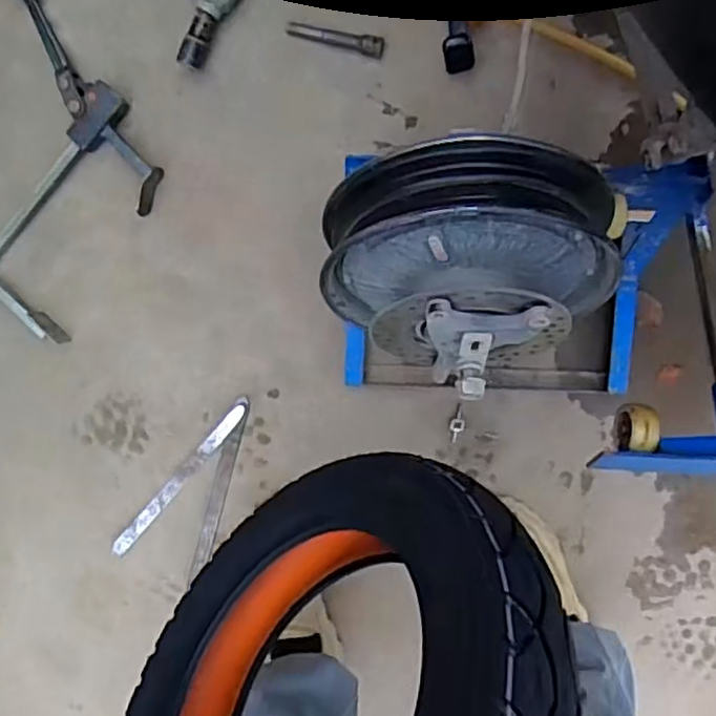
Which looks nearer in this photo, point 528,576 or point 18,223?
point 528,576

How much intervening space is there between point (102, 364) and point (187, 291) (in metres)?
0.158

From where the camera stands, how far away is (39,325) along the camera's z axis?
0.916m

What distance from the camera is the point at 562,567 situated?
36.89 inches

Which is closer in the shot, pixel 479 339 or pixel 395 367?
pixel 479 339

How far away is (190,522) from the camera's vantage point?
0.987m

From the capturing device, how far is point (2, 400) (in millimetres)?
939

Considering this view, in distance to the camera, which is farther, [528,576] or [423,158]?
[423,158]

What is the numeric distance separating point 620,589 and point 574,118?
0.648 metres

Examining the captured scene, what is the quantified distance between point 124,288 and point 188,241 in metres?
0.109

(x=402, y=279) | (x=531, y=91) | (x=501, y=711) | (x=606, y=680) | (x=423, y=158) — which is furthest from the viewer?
(x=531, y=91)

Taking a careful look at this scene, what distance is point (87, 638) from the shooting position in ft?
3.354

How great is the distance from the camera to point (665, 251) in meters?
0.923

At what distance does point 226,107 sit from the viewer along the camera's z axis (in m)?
0.856

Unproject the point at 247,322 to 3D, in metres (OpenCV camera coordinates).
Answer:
(-0.149, -0.047, 0.923)

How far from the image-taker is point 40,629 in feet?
3.340

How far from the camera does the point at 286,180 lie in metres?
0.874

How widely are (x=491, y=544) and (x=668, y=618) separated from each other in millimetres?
711

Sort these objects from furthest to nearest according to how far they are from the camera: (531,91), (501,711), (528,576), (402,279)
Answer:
(531,91)
(402,279)
(528,576)
(501,711)

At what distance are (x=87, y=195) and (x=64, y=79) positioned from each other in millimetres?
141

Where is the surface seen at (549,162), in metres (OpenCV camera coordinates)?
(0.157, -0.160, 0.562)

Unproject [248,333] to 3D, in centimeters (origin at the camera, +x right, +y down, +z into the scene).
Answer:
(-14.8, -3.3, 92.6)

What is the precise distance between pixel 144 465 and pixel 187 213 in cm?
35.3
